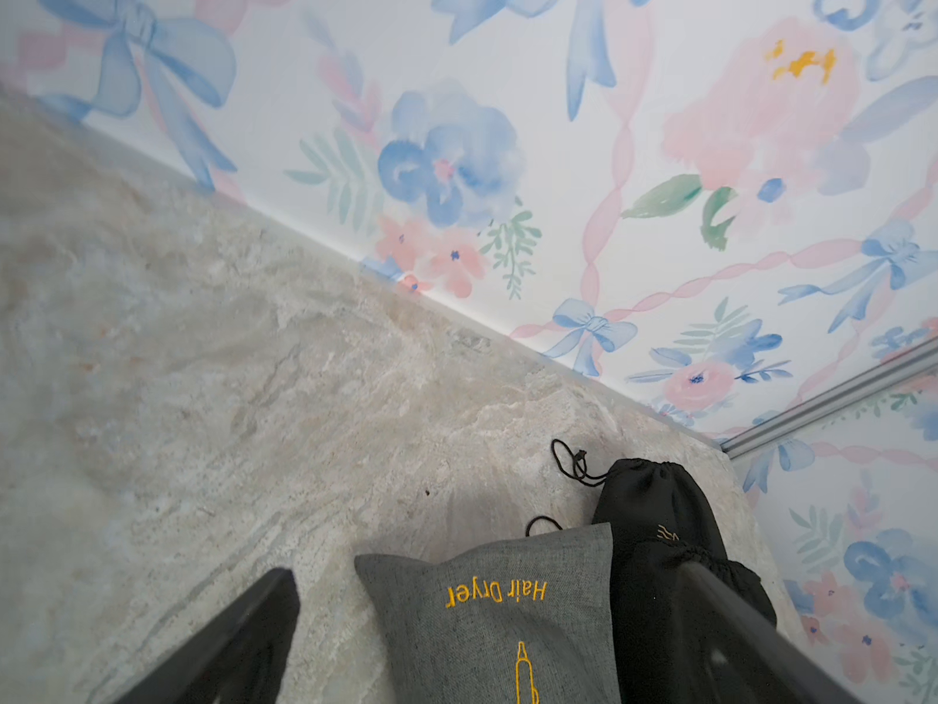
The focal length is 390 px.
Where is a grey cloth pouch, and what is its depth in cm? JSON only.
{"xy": [498, 629], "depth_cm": 25.5}
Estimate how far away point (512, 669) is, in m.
0.246
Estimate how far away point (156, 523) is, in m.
0.242
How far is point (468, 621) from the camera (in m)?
0.252
